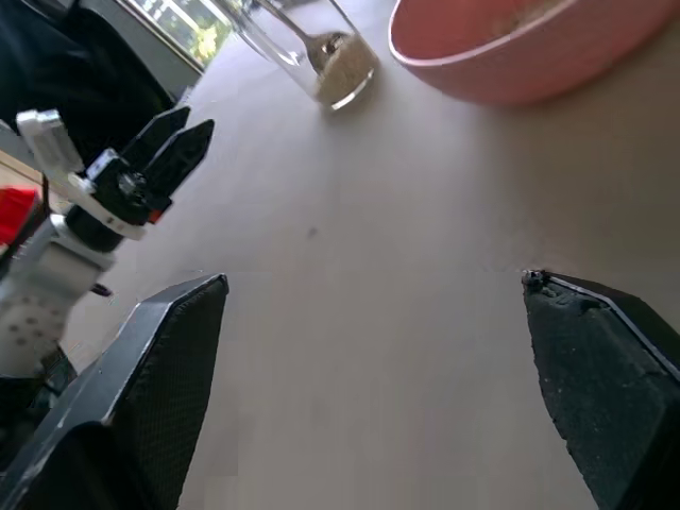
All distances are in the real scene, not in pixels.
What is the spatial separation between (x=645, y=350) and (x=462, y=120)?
0.184 m

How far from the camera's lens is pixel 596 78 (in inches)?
6.81

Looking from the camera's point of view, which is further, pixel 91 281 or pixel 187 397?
pixel 91 281

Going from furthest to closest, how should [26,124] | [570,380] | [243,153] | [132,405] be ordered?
[243,153] → [26,124] → [570,380] → [132,405]

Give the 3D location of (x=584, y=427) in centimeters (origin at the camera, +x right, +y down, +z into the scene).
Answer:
(4.4, 3.0, 7.5)

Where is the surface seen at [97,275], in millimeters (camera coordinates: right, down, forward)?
(-197, 14, 348)

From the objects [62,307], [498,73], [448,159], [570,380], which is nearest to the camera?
[570,380]

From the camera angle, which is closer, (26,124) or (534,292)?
(534,292)

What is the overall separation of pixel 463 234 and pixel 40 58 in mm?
967

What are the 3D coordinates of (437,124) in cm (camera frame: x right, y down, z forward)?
(5.8, -7.5, 23.7)

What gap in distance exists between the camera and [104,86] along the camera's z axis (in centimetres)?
90.6

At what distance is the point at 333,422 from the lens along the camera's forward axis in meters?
0.185

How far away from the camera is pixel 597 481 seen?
7.1cm

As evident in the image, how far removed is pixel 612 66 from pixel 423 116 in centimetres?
10.6

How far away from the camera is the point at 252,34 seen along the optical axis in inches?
11.84

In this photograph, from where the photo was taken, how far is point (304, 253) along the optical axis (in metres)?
0.264

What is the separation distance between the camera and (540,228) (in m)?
0.161

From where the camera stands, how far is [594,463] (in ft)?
0.234

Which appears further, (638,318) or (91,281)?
(91,281)

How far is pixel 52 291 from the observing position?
33.1cm

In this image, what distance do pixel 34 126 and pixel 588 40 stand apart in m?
0.322

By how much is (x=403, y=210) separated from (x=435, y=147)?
41mm

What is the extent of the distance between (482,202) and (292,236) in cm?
13.6
